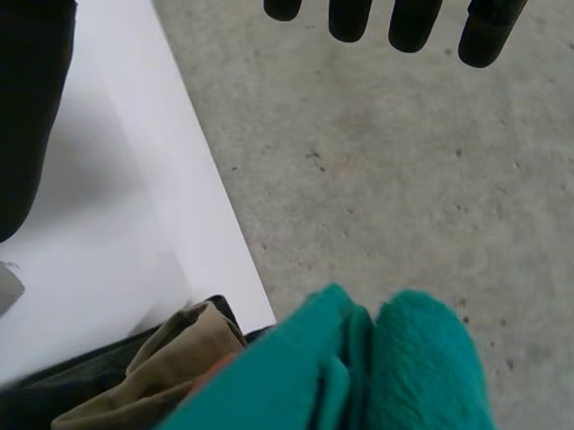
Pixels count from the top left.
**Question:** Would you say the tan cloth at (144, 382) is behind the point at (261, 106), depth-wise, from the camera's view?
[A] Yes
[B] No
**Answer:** B

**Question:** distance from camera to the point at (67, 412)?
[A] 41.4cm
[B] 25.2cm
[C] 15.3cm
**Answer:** C

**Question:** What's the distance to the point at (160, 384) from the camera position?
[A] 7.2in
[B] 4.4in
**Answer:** A

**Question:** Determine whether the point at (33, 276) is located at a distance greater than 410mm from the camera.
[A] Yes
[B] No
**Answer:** B

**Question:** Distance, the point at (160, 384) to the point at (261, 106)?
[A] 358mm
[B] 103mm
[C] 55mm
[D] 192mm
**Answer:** A

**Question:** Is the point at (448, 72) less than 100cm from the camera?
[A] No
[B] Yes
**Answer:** B

